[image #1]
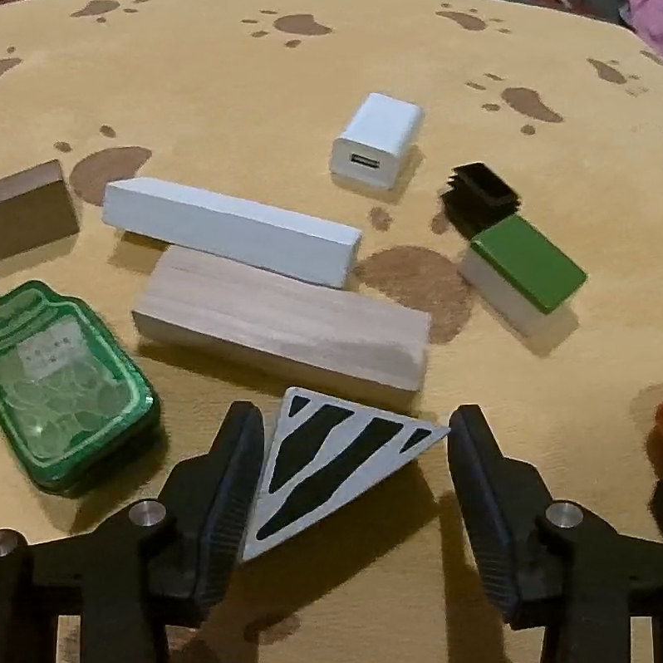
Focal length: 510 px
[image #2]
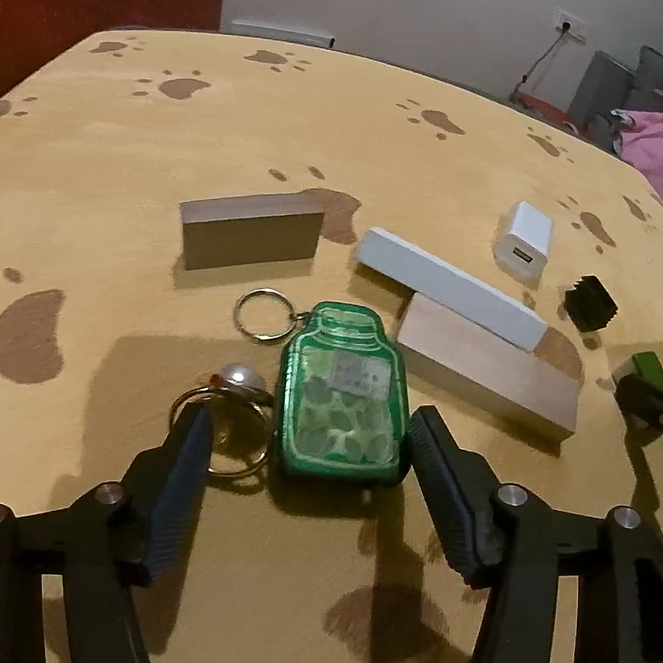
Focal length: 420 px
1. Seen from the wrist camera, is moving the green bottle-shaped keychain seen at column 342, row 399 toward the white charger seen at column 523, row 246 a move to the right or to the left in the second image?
Right.
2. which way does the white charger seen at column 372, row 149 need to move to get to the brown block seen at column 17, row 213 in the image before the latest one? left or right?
Left.
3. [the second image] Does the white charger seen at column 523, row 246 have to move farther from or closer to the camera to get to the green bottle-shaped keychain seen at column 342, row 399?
Closer.
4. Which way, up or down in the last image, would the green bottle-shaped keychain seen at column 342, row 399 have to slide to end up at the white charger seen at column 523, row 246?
Up.
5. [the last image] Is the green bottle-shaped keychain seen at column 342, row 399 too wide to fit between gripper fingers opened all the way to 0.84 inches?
Yes.
